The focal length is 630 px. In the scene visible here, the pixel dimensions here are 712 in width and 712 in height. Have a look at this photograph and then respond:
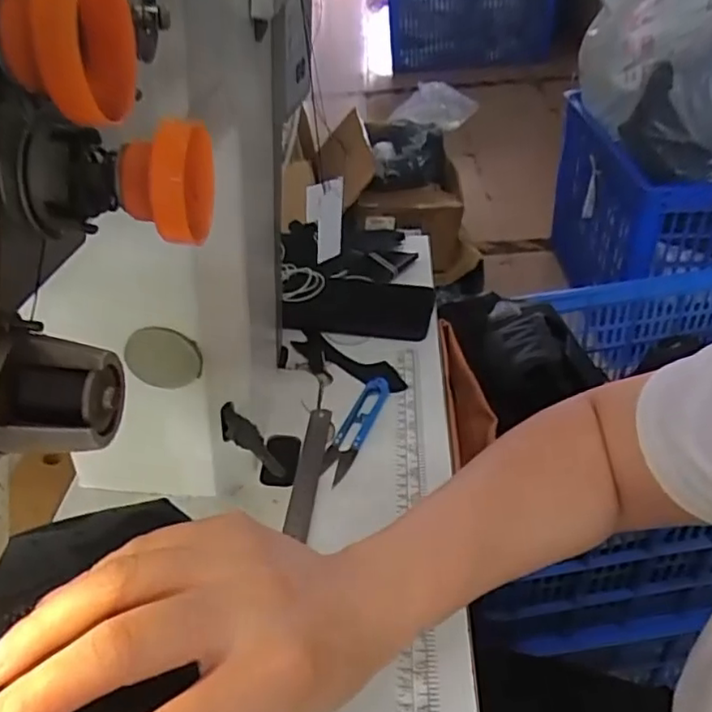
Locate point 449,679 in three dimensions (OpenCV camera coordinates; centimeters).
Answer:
(5.5, 18.9, 36.7)

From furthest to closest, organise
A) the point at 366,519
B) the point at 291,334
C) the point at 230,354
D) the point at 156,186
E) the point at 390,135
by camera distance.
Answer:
1. the point at 390,135
2. the point at 291,334
3. the point at 366,519
4. the point at 230,354
5. the point at 156,186

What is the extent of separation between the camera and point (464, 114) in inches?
74.40

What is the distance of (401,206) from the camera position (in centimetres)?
170.2

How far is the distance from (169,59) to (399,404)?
14.95 inches

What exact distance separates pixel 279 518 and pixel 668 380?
0.934ft

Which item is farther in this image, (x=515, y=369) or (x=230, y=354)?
(x=515, y=369)

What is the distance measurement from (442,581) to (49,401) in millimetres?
226

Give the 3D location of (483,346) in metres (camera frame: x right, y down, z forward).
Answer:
(0.158, -0.012, 0.778)

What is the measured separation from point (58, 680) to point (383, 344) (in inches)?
18.21

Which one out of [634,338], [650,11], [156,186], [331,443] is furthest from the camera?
[650,11]

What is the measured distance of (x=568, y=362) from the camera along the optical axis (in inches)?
30.00

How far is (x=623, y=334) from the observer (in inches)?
41.33

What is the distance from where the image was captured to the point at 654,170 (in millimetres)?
1439

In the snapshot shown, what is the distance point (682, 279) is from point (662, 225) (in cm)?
53.2

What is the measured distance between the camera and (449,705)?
14.03 inches

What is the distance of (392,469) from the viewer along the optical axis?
49.8 cm

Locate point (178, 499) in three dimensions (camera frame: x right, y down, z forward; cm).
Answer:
(-13.5, 10.9, 47.6)

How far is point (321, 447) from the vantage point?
52.7 cm

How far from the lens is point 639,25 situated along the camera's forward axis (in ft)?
5.123

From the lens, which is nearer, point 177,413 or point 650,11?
point 177,413

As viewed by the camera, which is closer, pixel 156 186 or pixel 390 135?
pixel 156 186

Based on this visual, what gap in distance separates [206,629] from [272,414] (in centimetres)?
34.7
